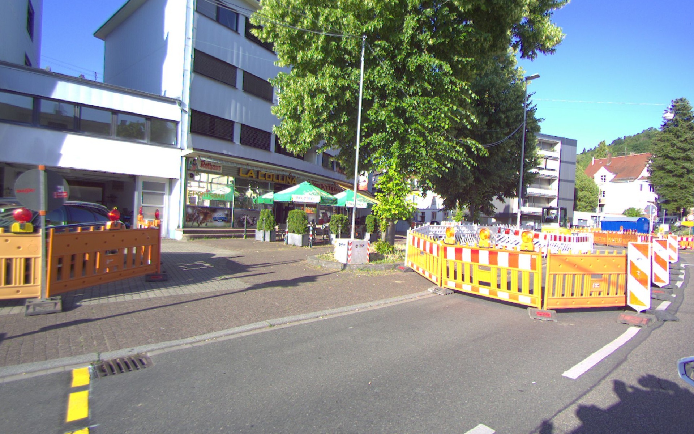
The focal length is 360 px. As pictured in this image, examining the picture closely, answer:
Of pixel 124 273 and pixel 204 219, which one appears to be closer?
pixel 124 273

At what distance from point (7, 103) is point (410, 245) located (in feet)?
59.3

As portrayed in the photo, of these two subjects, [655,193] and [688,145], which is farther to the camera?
[655,193]

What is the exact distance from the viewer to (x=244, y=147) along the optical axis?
18.6 meters

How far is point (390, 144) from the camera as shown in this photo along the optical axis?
1112 cm

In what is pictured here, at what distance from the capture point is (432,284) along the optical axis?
8.02m

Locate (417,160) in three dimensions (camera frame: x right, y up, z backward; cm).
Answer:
(212, 180, -1116)

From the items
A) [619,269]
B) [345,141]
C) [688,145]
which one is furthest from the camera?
[688,145]

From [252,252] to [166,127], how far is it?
29.2 ft

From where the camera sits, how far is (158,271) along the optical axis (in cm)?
745

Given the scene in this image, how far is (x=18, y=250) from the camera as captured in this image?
16.7 ft

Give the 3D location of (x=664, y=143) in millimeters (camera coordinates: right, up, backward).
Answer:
(57275, 13384, -64689)

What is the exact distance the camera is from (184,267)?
875 centimetres

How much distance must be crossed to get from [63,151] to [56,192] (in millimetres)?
10769

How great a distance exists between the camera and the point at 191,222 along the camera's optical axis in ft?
54.4

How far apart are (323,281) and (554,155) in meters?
56.1

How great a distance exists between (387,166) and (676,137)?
77.1 m

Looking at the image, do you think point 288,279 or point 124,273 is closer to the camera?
point 124,273

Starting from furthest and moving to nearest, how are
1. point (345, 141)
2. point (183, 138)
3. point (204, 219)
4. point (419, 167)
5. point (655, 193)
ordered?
point (655, 193) → point (204, 219) → point (183, 138) → point (345, 141) → point (419, 167)

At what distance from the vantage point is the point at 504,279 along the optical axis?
962cm

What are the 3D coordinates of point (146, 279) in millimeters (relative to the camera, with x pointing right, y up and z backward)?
(-4075, -1157, -7140)

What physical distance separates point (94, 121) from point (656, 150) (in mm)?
84192

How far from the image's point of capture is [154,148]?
15.3 metres
